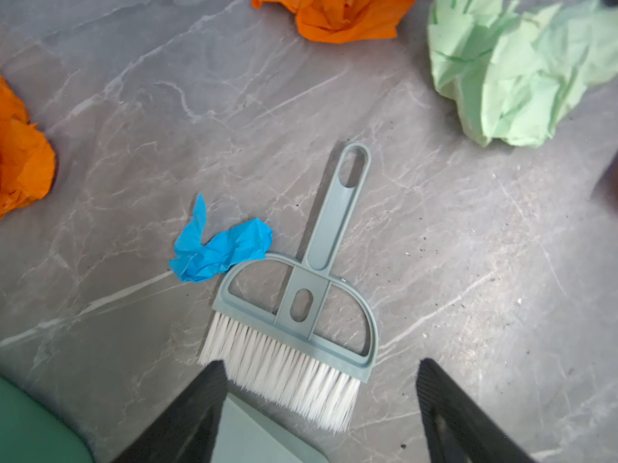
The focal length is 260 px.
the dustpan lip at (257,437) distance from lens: 175 millimetres
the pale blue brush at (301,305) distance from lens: 173 millimetres
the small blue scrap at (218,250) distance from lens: 176 millimetres
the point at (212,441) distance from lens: 85 millimetres
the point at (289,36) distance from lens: 165 millimetres
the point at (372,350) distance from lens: 162 millimetres
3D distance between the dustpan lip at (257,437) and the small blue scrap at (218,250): 118 millimetres
